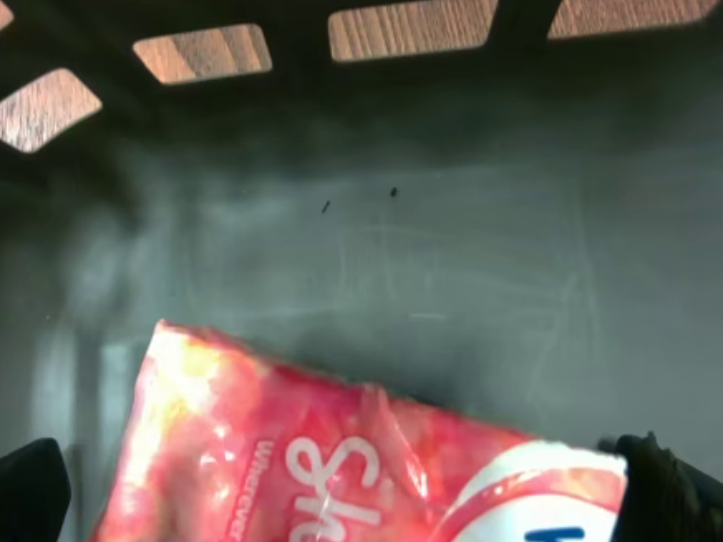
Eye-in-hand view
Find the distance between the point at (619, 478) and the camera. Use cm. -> about 8.2 centimetres
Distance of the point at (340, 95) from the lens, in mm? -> about 142 millimetres
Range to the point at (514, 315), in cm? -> about 13.7 centimetres
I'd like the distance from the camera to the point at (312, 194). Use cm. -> about 14.3 centimetres
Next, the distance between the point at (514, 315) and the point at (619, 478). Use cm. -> about 5.8 centimetres
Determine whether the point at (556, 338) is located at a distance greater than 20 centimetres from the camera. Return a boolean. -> false
